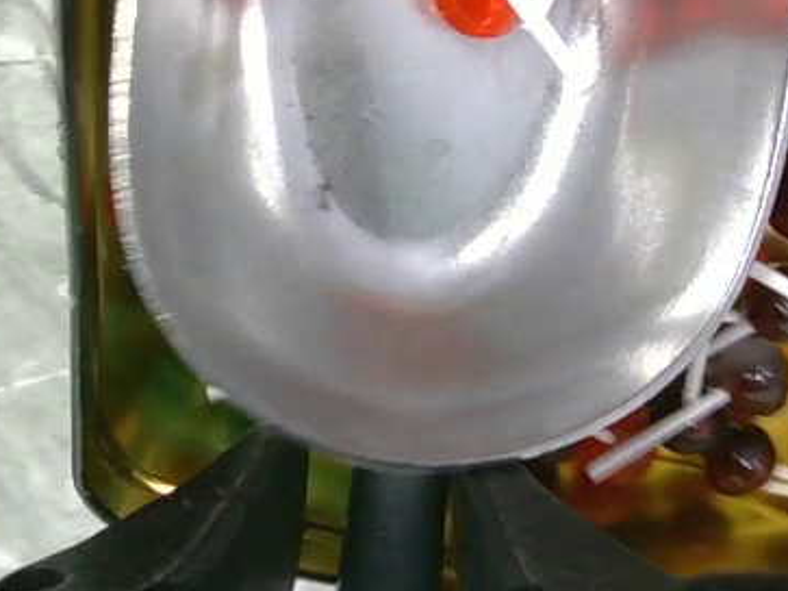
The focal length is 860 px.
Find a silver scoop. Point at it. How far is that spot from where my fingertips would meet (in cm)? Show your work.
Where the fingertips would meet: at (372, 415), depth: about 14.9 cm
Silver scoop: at (437, 253), depth: about 12.7 cm
Ahead = object depth - fingertip depth = 12.7 - 14.9 = -2.2 cm
Right of the fingertips: about 1.0 cm
Down from the fingertips: about -2.7 cm
Total distance = sqrt(ahead^2 + right^2 + down^2) = sqrt((-2.2)^2 + 1.0^2 + (-2.7)^2) = 3.6 cm
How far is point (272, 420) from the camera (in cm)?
11.0
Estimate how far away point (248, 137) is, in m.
0.11
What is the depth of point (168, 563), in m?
0.08
